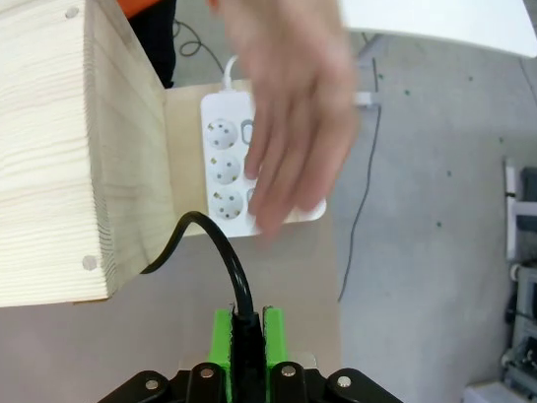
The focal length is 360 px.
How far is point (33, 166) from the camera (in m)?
0.164
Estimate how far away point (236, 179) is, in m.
0.415
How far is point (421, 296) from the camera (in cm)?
149.4
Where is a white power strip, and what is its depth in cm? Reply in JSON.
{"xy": [228, 110], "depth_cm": 41.1}
